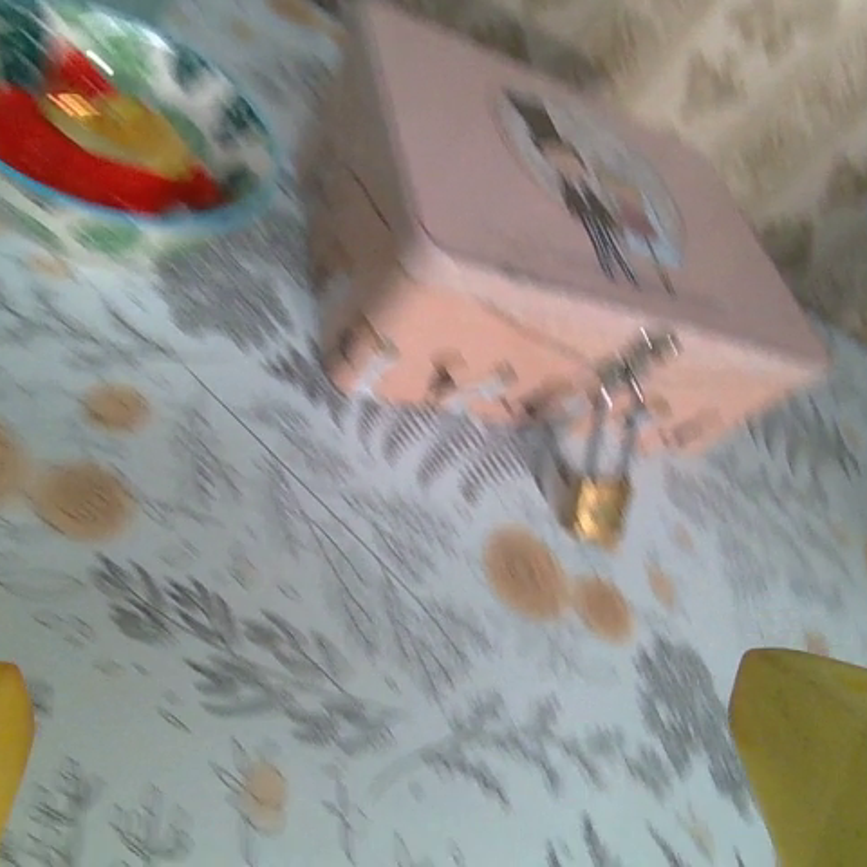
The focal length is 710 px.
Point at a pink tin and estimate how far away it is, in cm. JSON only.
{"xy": [506, 226], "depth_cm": 27.1}
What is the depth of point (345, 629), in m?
0.24
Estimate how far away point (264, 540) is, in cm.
24.9
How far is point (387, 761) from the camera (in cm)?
22.6
